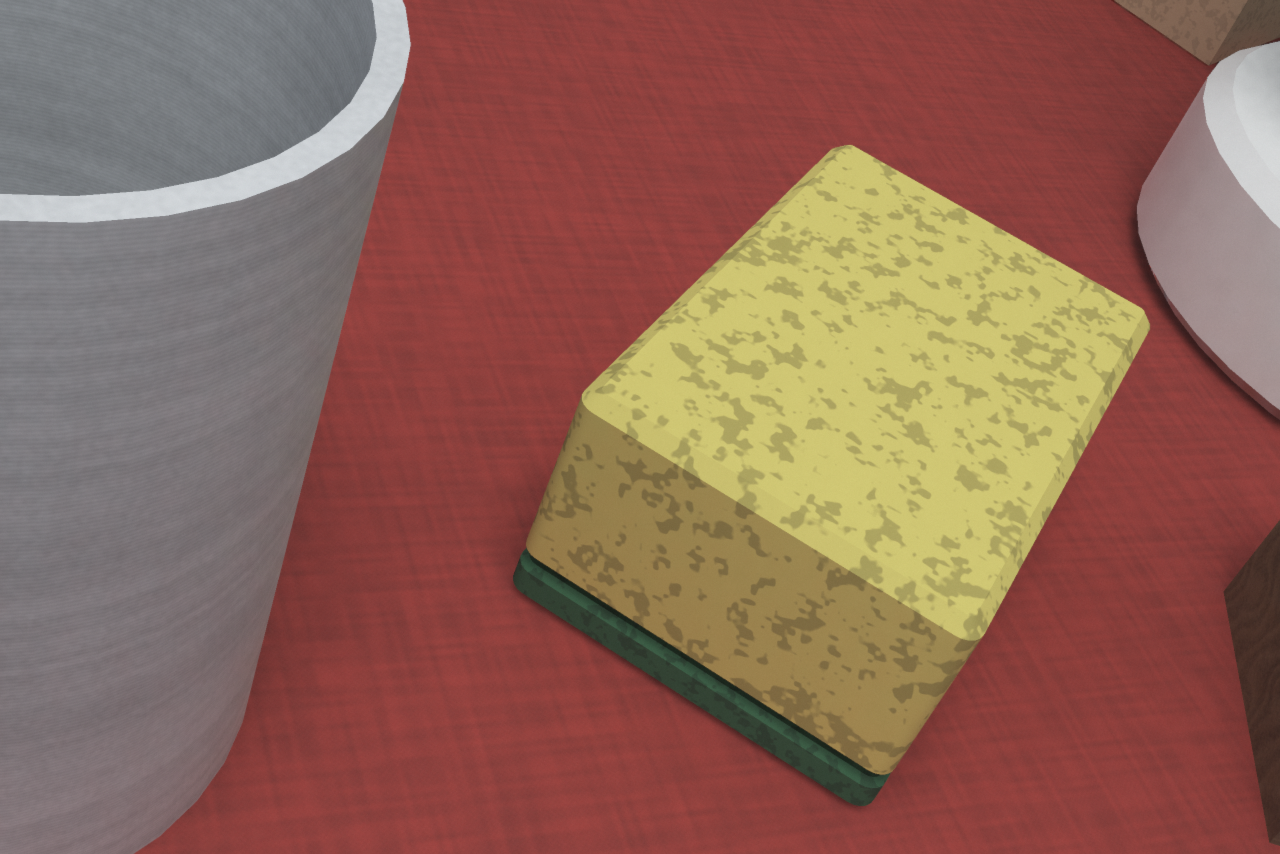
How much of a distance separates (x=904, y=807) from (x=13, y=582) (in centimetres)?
12.5

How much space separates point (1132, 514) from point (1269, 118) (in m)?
0.093

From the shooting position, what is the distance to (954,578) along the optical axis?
20.9 cm

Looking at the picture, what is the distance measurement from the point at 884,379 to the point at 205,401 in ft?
0.366

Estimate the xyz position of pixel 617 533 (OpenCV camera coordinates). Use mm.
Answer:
(-3, 13, 222)

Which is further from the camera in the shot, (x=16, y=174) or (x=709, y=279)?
(x=709, y=279)

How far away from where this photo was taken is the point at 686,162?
32.7 centimetres

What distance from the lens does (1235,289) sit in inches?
12.66

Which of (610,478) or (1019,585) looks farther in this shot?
(1019,585)

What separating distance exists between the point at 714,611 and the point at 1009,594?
0.066 metres

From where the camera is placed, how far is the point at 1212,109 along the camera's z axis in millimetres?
337

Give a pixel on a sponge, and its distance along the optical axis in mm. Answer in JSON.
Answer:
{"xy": [829, 465], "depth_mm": 217}

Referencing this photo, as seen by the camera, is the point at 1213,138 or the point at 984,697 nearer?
the point at 984,697

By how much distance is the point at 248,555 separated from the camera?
171mm

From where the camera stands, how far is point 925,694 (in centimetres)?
21.1

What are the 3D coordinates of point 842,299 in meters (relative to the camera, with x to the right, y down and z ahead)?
(0.028, -0.018, 0.244)

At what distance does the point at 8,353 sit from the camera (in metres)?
0.131

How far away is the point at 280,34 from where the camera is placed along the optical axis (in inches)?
6.91
